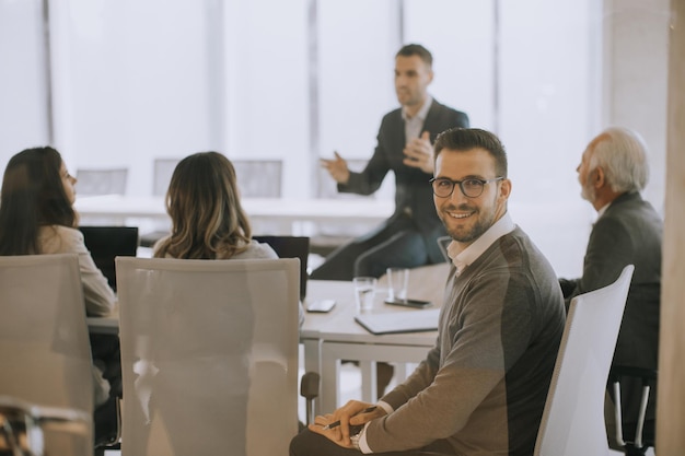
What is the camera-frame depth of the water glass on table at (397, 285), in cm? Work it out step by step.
Edges: (397, 268), (397, 301)
Physical size across the line of sight ≈ 9.6 cm
Size in the image = 301 - 268 = 33 px
Focal length ≈ 760 px
Distance = focal length × physical size / size in the image = 760 × 9.6 / 33 = 221.1 cm
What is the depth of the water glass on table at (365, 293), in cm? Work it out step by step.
Edges: (365, 277), (365, 312)
Physical size across the line of sight ≈ 9.8 cm
Size in the image = 312 - 277 = 35 px
Distance = focal length × physical size / size in the image = 760 × 9.8 / 35 = 212.8 cm
